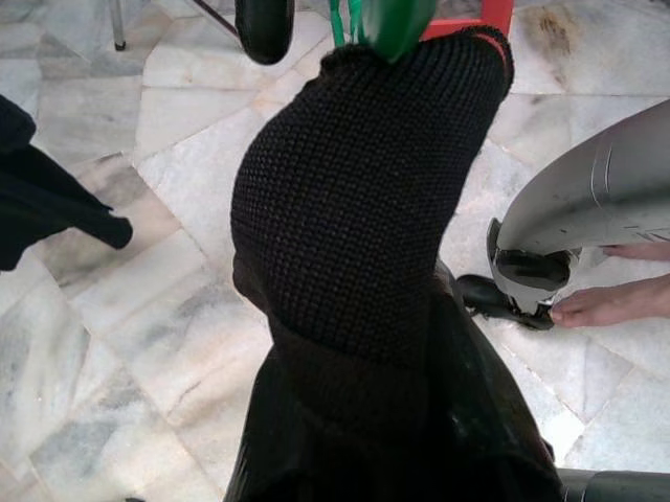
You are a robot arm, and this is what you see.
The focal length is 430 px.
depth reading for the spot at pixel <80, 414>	0.863 m
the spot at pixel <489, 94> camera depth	0.067 m
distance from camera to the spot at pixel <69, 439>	0.852 m
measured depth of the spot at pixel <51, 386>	0.893 m
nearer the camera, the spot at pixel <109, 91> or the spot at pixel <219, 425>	the spot at pixel <219, 425>
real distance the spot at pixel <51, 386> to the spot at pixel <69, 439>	0.122 m
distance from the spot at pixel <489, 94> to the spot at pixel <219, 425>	0.861 m
